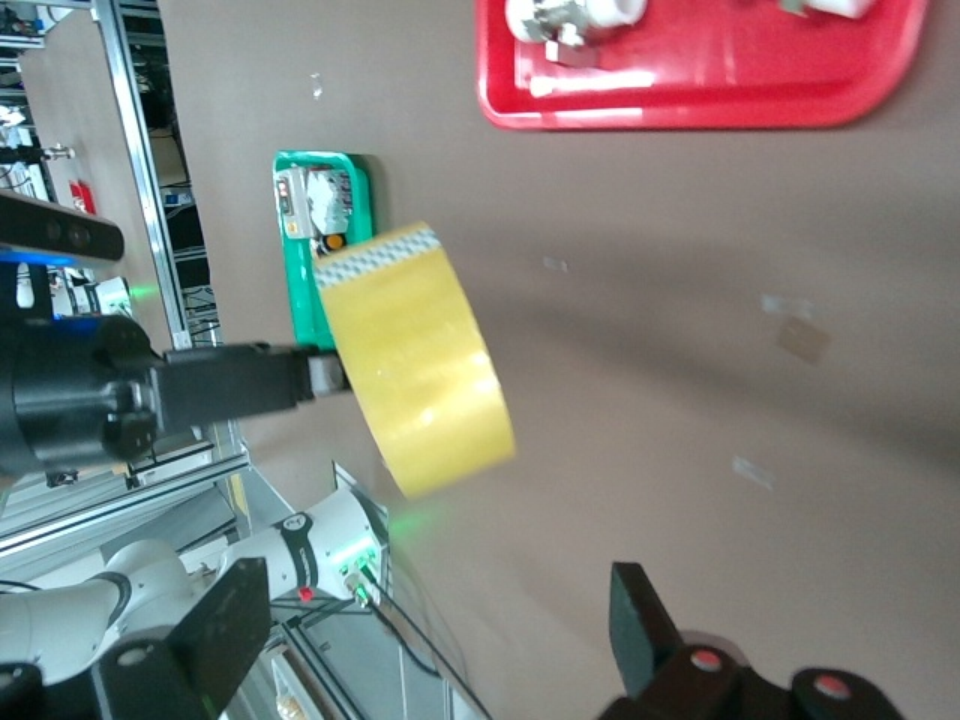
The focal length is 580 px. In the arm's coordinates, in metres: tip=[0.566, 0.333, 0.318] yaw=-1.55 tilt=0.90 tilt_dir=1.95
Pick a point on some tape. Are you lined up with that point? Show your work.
Tape: at (414, 359)
Spot straight below the gripper: (857, 327)
Error right in the picture ≈ -0.048 m
Error up in the picture ≈ 0.044 m, after correcting for the viewing angle (in raw pixels, the point is below the landing spot)
Picture right, in the arm's axes = (cos(yaw), sin(yaw)) = (cos(-1.55), sin(-1.55)) = (0.021, -1.000)
Picture up, in the arm's axes = (-sin(yaw), cos(yaw)) = (1.000, 0.021)
Move = error right × picture right + error up × picture up = -0.048 × (0.021, -1.000) + 0.044 × (1.000, 0.021) = (0.043, 0.049) m
Target = tip + move = (0.566, 0.333) + (0.043, 0.049) = (0.609, 0.382) m
Distance to move = √(0.043² + 0.049²) = 0.065 m
Lined up (within 0.02 m)? 0.065 ≥ 0.02, so no
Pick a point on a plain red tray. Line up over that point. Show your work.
Plain red tray: at (705, 63)
Spot straight below the gripper: (857, 327)
Error right in the picture ≈ -0.124 m
Error up in the picture ≈ 0.154 m
Picture right, in the arm's axes = (cos(yaw), sin(yaw)) = (cos(-1.55), sin(-1.55)) = (0.021, -1.000)
Picture up, in the arm's axes = (-sin(yaw), cos(yaw)) = (1.000, 0.021)
Move = error right × picture right + error up × picture up = -0.124 × (0.021, -1.000) + 0.154 × (1.000, 0.021) = (0.151, 0.127) m
Target = tip + move = (0.566, 0.333) + (0.151, 0.127) = (0.717, 0.460) m
Distance to move = √(0.151² + 0.127²) = 0.197 m
Lined up already (within 0.02 m)? 0.197 ≥ 0.02, so no
